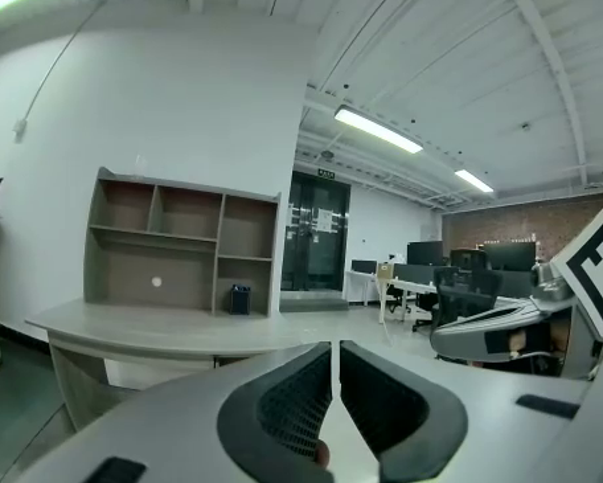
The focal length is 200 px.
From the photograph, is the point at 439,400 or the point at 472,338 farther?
the point at 472,338

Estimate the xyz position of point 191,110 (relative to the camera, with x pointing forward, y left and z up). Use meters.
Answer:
(0.934, 0.618, 0.705)

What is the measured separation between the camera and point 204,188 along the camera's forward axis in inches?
32.82

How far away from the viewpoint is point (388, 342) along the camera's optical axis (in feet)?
7.04

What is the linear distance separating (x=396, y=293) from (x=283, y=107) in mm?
3565

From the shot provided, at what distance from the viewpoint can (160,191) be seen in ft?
2.67

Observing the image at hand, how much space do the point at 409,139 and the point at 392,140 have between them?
19.9cm

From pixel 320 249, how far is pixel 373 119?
2662 millimetres

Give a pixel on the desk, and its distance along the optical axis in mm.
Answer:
(179, 334), 600 mm

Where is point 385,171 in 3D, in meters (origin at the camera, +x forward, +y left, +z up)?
(3.628, -1.639, 1.421)

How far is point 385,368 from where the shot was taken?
0.227 feet

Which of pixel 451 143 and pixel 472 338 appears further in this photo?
pixel 451 143

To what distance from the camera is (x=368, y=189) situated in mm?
4211

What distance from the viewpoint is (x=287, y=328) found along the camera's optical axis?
2.540 feet

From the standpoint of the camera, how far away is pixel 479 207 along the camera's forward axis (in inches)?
144.41

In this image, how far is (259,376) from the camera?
7.0 cm

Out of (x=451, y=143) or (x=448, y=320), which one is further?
(x=451, y=143)

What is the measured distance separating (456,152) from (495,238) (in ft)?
8.29
